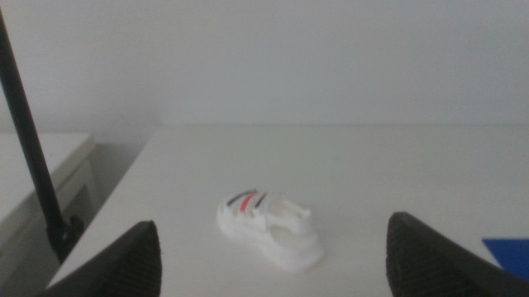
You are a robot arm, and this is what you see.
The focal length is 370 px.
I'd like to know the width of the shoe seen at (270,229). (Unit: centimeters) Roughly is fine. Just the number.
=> 6
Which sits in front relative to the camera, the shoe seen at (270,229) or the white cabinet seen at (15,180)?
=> shoe
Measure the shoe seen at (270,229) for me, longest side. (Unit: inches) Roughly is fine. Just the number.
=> 4
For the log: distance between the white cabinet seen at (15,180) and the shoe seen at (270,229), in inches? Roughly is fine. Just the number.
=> 15
